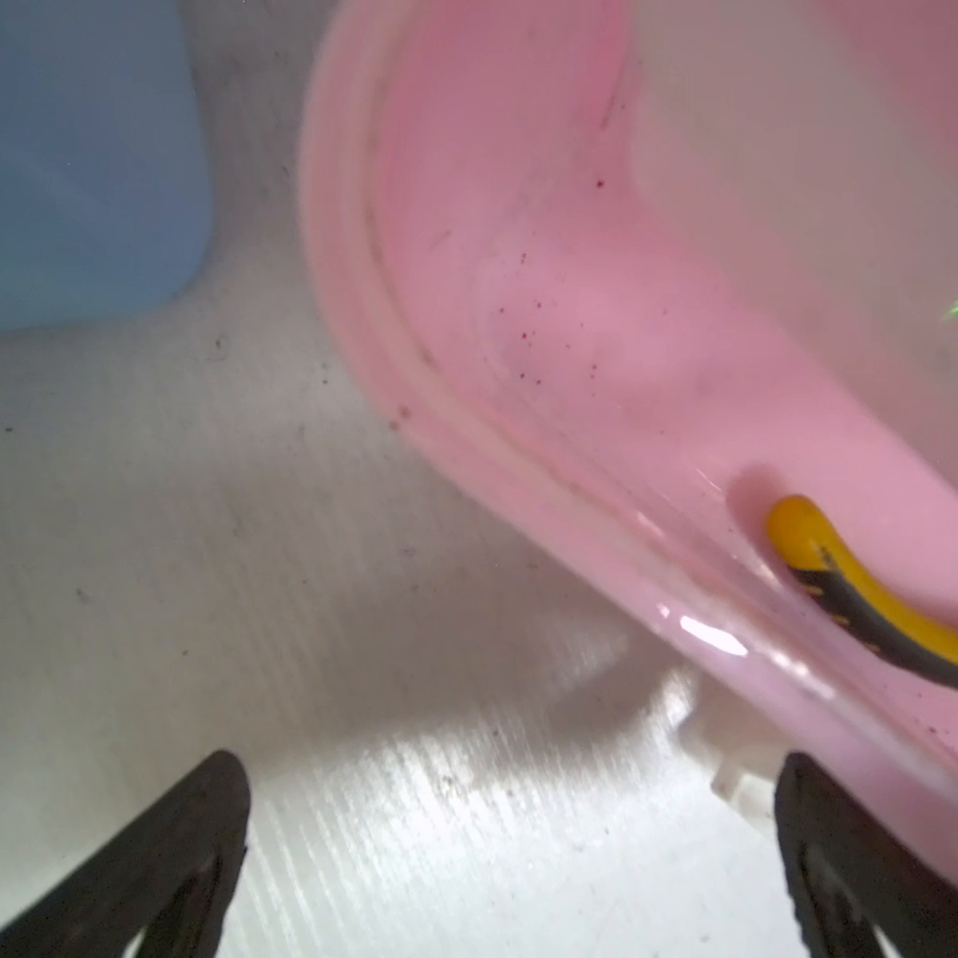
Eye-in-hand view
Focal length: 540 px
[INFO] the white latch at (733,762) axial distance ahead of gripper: 20 millimeters
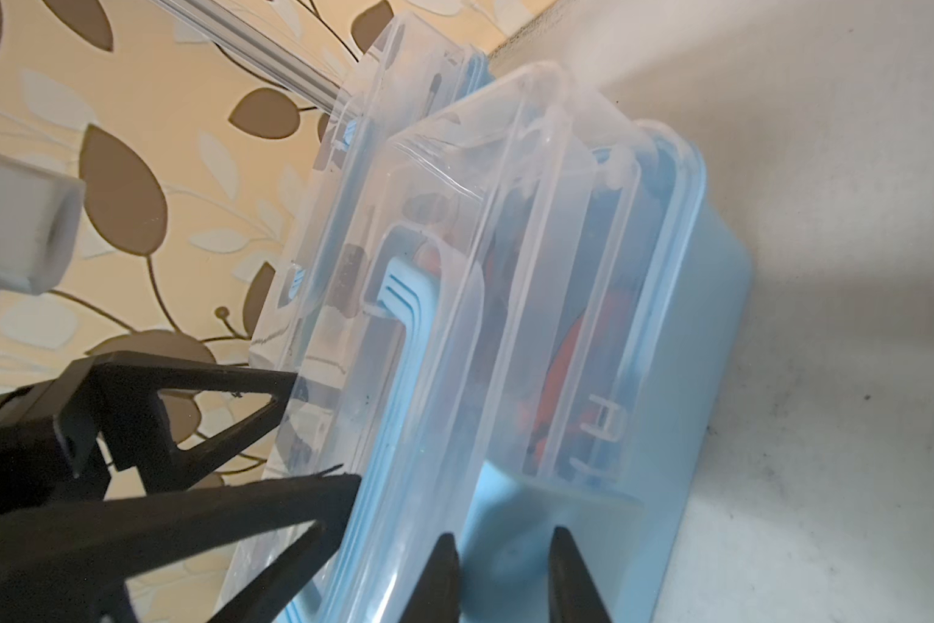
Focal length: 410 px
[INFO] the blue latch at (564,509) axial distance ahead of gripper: 7 millimeters
